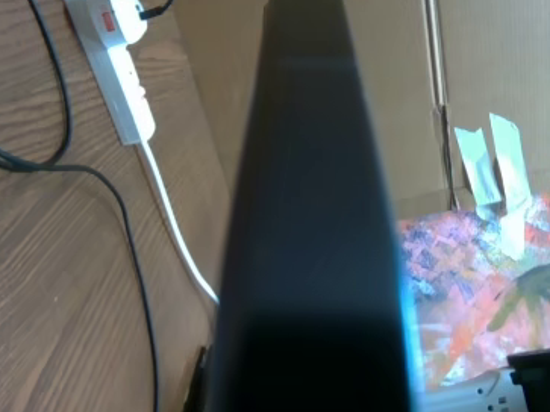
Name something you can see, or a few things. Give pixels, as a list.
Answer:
- phone (320,229)

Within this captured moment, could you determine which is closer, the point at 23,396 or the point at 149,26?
the point at 23,396

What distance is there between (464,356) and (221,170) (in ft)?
2.407

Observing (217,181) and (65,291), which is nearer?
(65,291)

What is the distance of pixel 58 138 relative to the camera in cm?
43.4

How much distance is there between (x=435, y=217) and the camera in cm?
101.3

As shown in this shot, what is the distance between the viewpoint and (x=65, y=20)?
1.617 ft

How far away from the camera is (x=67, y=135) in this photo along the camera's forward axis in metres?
0.444

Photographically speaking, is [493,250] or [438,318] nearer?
[493,250]

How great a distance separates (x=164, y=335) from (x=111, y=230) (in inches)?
5.55

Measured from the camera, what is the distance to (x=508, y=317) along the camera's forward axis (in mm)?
1104

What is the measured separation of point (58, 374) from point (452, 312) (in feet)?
3.098

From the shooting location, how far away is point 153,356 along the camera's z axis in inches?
20.39

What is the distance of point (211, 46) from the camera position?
908 mm

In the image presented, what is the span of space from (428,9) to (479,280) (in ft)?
1.917

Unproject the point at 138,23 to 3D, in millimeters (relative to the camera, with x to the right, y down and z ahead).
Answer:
(-138, -185, 518)

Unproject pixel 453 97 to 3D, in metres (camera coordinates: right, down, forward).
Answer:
(0.337, -0.203, 0.915)

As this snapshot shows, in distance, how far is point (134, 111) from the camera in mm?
544
